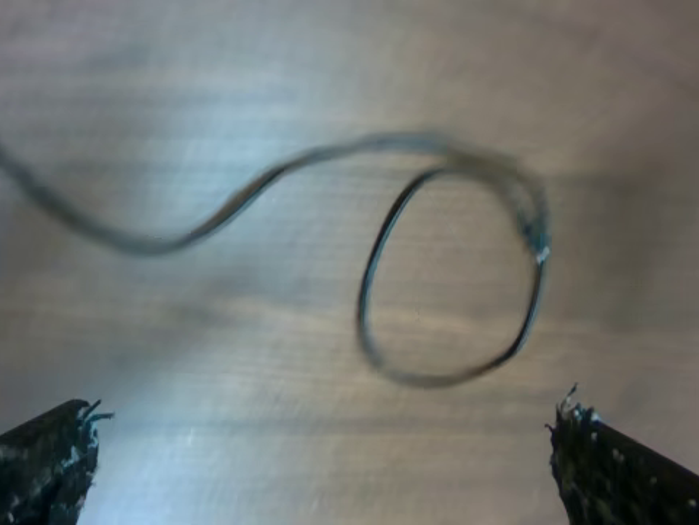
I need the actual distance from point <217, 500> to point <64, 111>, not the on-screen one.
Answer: That's roughly 9 in.
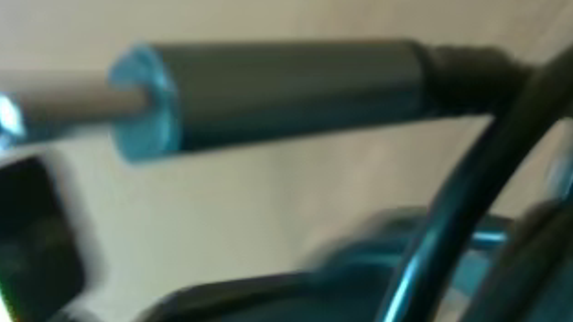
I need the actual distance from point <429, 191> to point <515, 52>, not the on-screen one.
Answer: That's roughly 6 in.
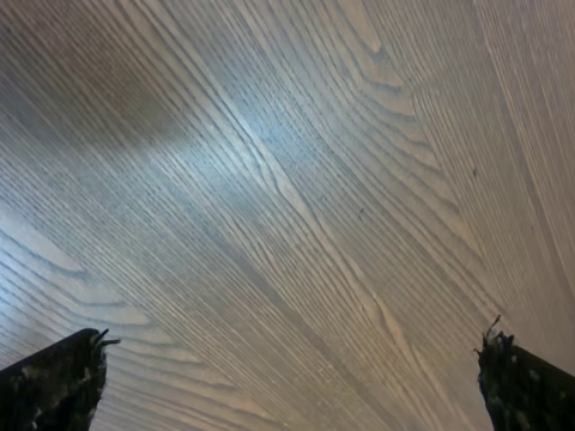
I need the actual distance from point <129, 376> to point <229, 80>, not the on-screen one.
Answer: That's roughly 10 in.
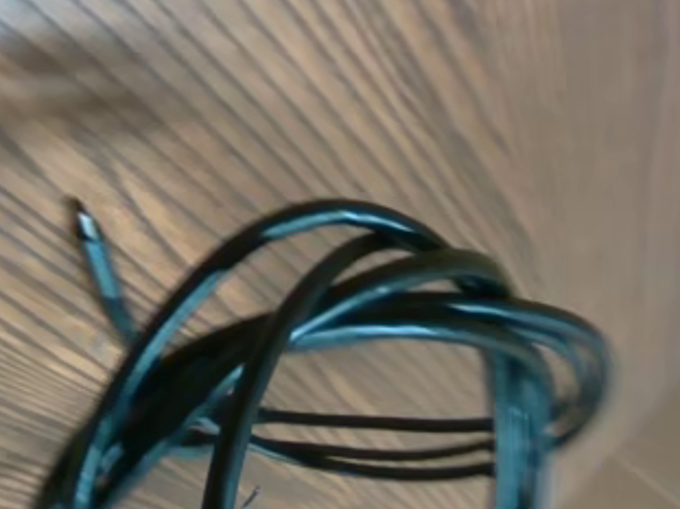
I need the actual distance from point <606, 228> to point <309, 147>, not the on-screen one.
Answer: That's roughly 11 in.
